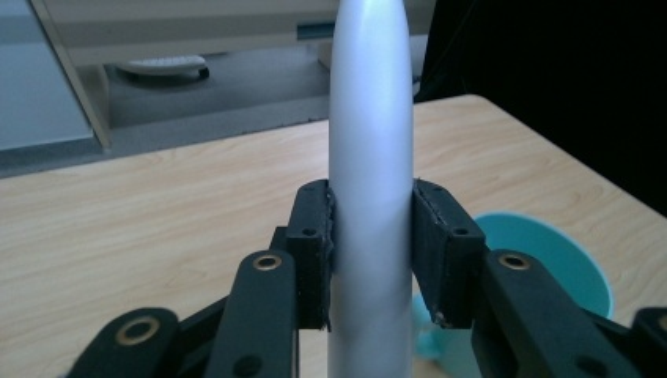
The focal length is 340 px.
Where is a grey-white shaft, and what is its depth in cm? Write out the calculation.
Location: (372, 70)
Opposite edges: (332, 188), (410, 189)
Size in pixels = √((410 - 332)² + (189 - 188)²) = 78 px
Physical size ≈ 2.2 cm
Distance from the camera = focal length × physical size / size in pixels = 340 × 2.2 / 78 = 9.6 cm
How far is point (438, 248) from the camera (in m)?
0.08
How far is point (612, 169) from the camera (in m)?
0.98
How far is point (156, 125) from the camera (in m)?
1.47
